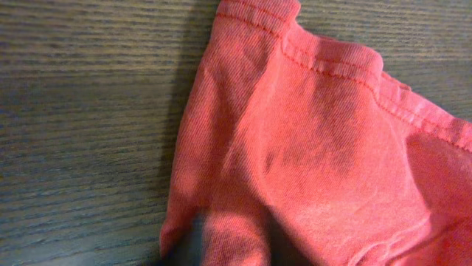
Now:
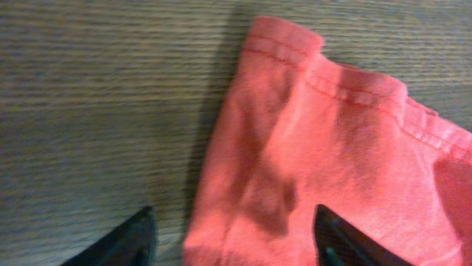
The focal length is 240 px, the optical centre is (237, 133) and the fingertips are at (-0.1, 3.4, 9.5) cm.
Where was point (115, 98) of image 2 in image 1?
[74, 66]
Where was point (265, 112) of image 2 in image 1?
[240, 82]
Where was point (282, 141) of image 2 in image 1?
[259, 113]
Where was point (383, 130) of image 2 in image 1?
[360, 102]
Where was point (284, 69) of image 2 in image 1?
[259, 36]
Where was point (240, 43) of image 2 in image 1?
[213, 9]
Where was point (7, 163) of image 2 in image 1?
out of view
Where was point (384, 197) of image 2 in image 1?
[361, 170]
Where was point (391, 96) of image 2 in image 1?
[369, 67]
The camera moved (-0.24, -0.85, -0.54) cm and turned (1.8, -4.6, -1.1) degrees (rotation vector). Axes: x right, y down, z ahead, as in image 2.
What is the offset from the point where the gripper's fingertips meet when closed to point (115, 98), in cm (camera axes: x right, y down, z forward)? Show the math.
Same point in image 1: (74, 66)
Lens distortion: small
Without the rotation = (74, 66) rotated by (-1.8, 4.6, 1.1) degrees = (103, 74)
Disparity in y = 74 - 98 = -24 px
Pixels from centre = 74 - 133 = -59 px
Depth = (focal length * move down - pixels from centre * move ahead) / disparity = (240 * (-0.85) - (-59) * (-0.54)) / (-24) = (-204 - 31.86) / (-24) = -235.86 / (-24) = 9.8 cm
Right of the camera = (x - centre x) * depth / focal length = (115 - 237) * 9.8 / 240 = -5.0 cm
Down from the camera = (y - centre y) * depth / focal length = (98 - 133) * 9.8 / 240 = -1.4 cm
From the fingertips = (right, down, depth) - fingertips = (-5.0, -1.4, 9.8) - (-0.1, 3.4, 9.5) = (-4.9, -4.8, 0.3) cm
If I closed now, would that point be between the fingertips? no
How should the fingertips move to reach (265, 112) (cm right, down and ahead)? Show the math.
Same point in image 1: (240, 82)
Lens distortion: small
Without the rotation = (240, 82) rotated by (-1.8, 4.6, 1.1) degrees = (260, 90)
Disparity in y = 90 - 112 = -22 px
Pixels from centre = 90 - 133 = -43 px
Depth = (focal length * move down - pixels from centre * move ahead) / disparity = (240 * (-0.85) - (-43) * (-0.54)) / (-22) = (-204 - 23.22) / (-22) = -227.22 / (-22) = 10.3 cm
Right of the camera = (x - centre x) * depth / focal length = (265 - 237) * 10.3 / 240 = 1.2 cm
Down from the camera = (y - centre y) * depth / focal length = (112 - 133) * 10.3 / 240 = -0.9 cm
From the fingertips = (right, down, depth) - fingertips = (1.2, -0.9, 10.3) - (-0.1, 3.4, 9.5) = (1.3, -4.3, 0.8) cm
If I closed now, would that point be between the fingertips? no
